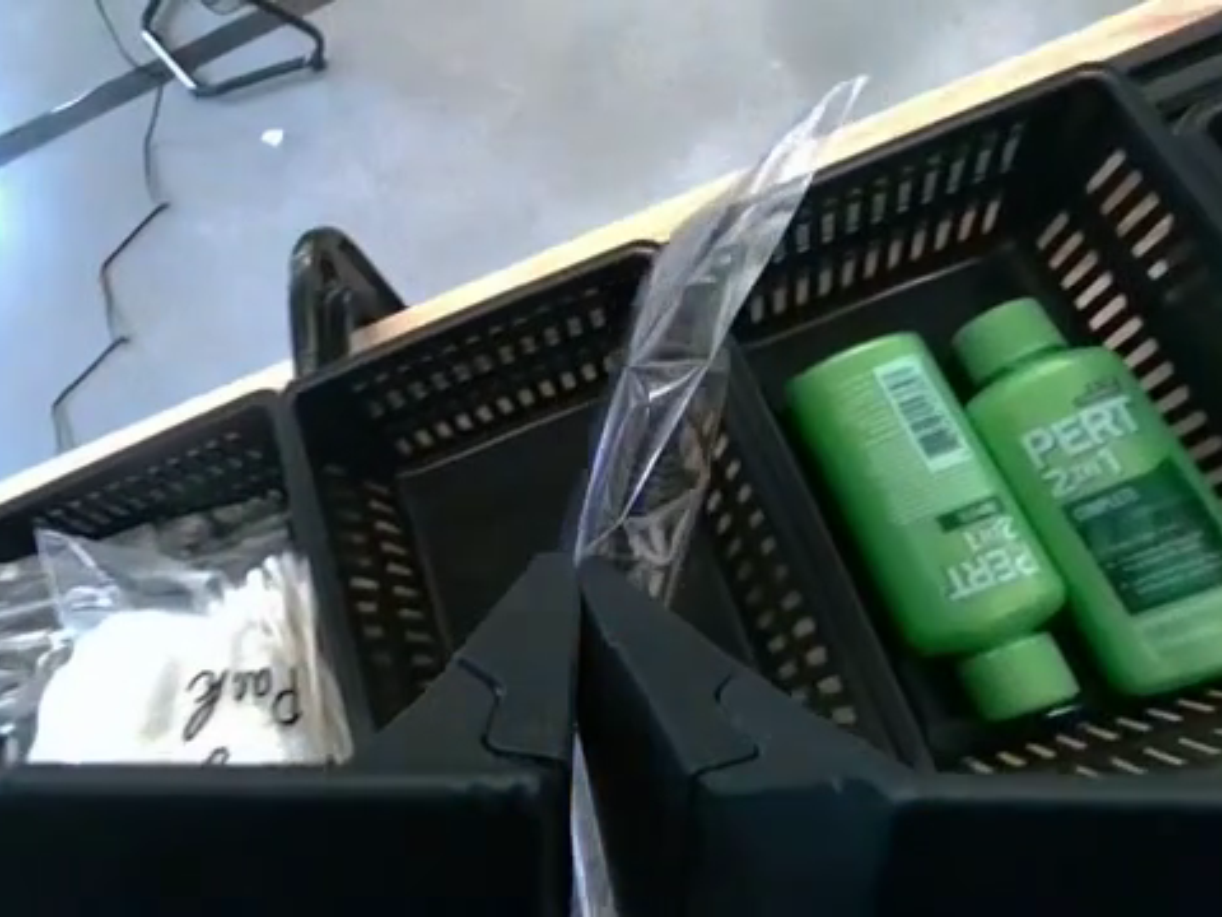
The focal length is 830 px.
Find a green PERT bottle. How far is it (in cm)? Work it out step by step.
Pixel: (1185, 615)
Endpoints: (983, 317), (1220, 673)
Apparent size = sqrt((1220 - 983)**2 + (673 - 317)**2) = 428 px
Physical size ~ 9.6 cm
Depth = focal length * physical size / apparent size = 830 * 9.6 / 428 = 18.6 cm
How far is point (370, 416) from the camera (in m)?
0.240
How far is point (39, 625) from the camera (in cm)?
22.2
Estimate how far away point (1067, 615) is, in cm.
20.0
